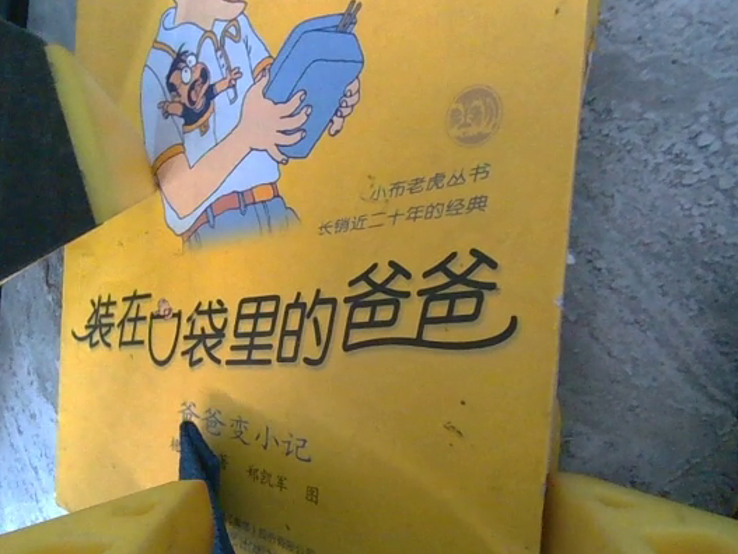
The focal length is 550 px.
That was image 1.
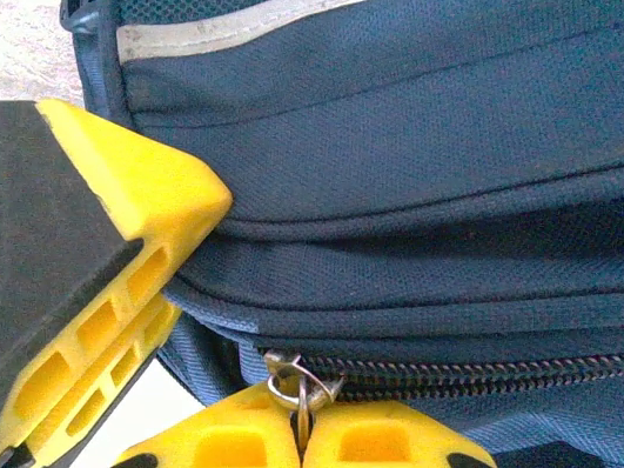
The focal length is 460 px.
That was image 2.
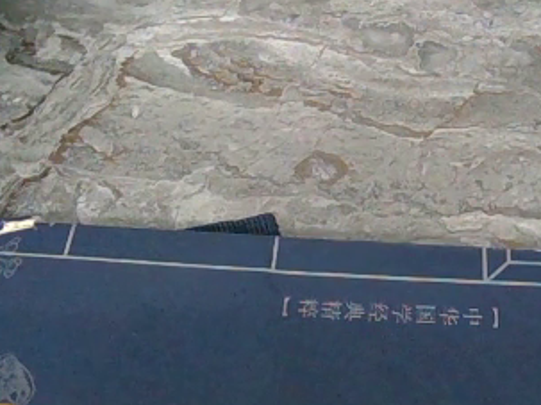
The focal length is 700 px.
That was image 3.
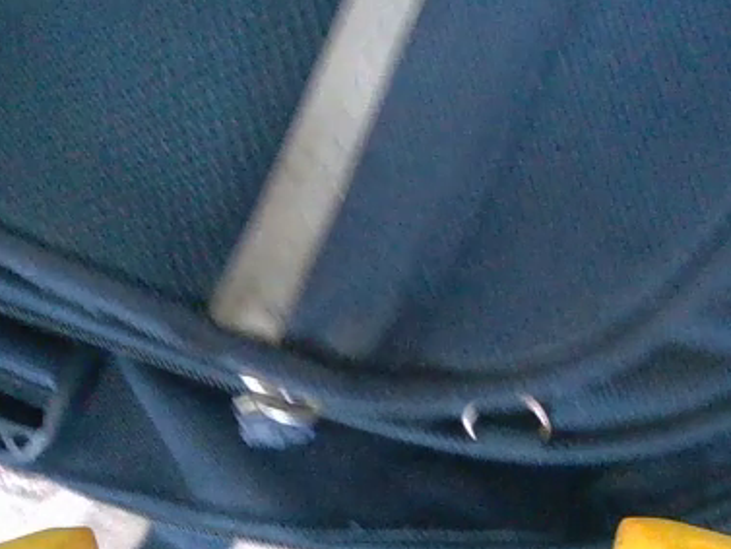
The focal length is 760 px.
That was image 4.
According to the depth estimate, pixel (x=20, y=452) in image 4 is 17.3 cm from the camera.
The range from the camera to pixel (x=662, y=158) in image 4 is 10.5 cm.
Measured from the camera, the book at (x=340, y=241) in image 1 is 10.4 cm away.
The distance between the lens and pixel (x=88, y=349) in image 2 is 7.4 cm.
